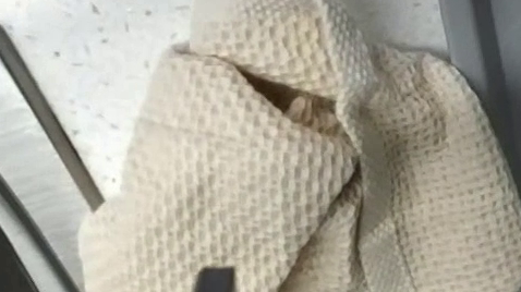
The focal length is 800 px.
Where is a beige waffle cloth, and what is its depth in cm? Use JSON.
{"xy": [316, 168], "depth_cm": 26.5}
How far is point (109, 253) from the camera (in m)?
0.292
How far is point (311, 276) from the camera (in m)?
0.310
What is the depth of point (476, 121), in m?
0.294
